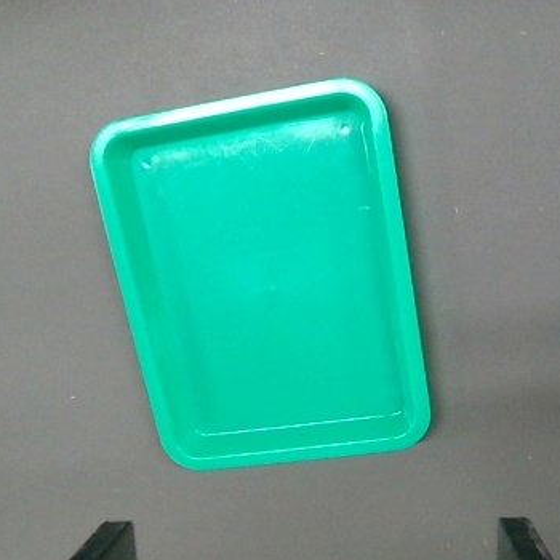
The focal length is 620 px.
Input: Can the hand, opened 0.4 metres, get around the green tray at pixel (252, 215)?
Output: yes
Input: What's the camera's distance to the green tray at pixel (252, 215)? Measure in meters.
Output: around 0.570 metres
